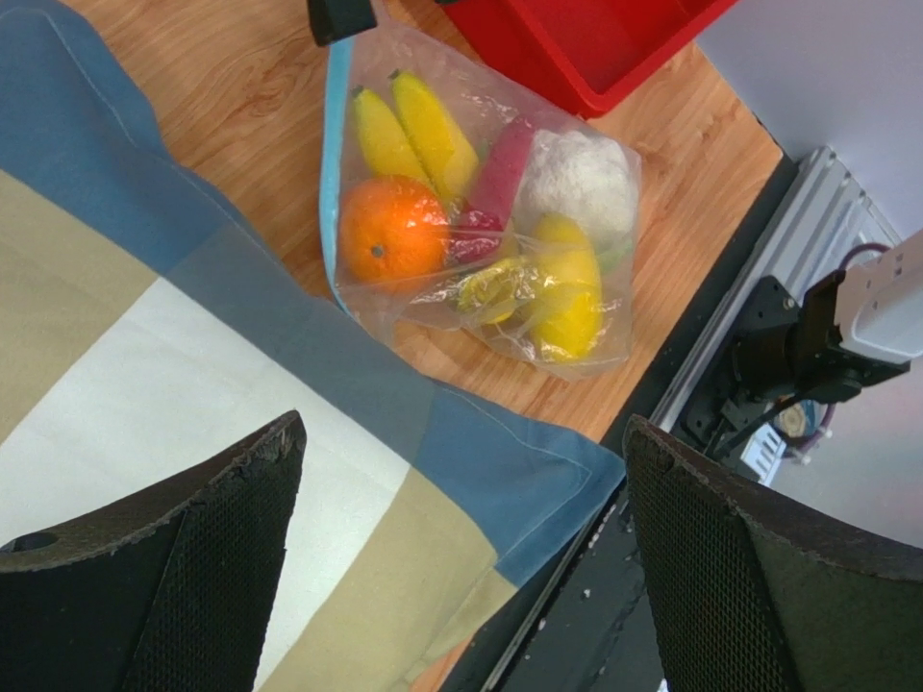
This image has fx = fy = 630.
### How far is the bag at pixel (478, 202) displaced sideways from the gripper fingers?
right: 0.6 centimetres

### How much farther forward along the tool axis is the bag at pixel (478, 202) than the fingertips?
25.1 centimetres

